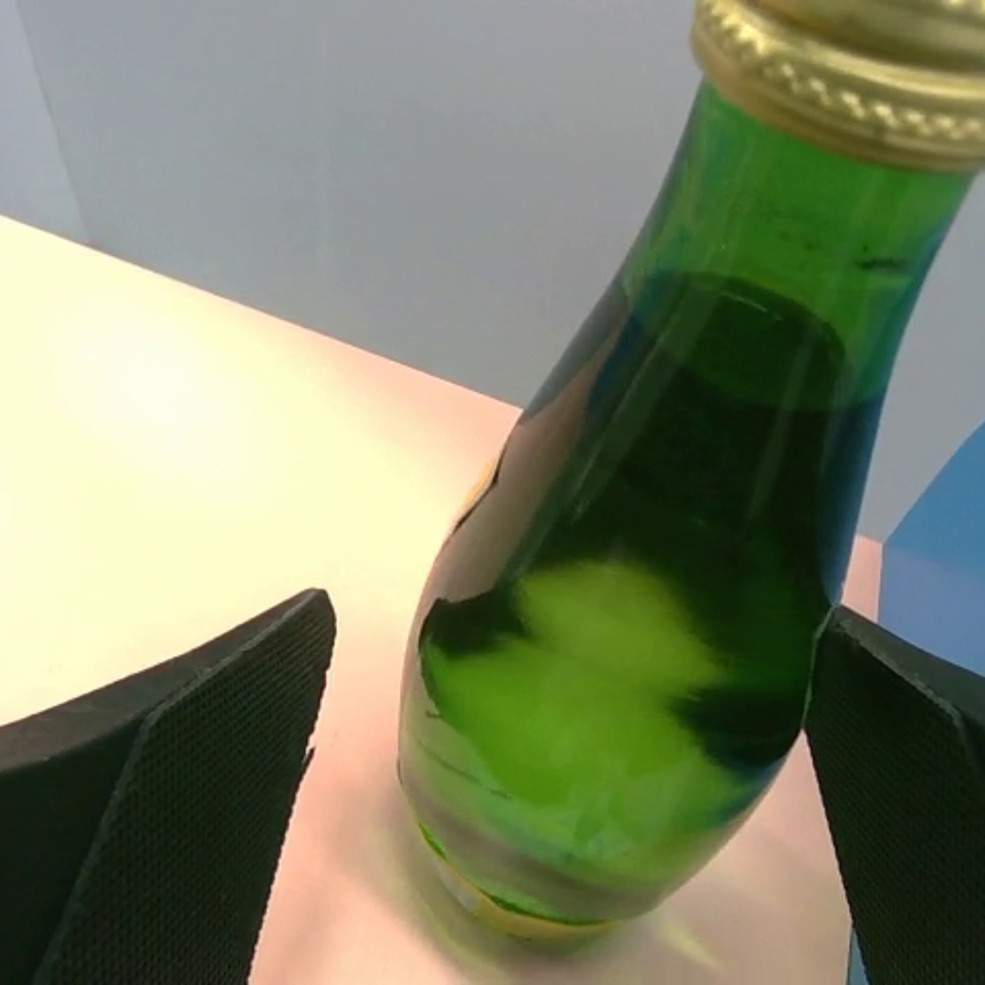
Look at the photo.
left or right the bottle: Right.
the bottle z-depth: 11cm.
